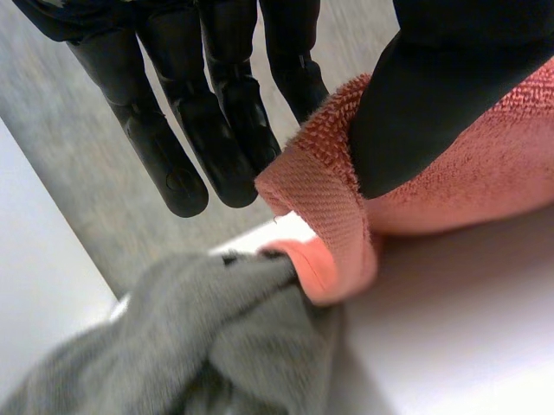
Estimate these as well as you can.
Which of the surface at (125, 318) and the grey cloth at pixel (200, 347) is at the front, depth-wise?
The grey cloth at pixel (200, 347)
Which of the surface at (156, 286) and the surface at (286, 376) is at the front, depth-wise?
The surface at (286, 376)
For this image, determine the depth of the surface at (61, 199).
55.8 centimeters
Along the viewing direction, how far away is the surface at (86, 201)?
56.7 centimeters
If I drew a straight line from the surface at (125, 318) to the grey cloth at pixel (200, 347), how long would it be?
15.2 centimeters
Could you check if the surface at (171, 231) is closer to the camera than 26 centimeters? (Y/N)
N
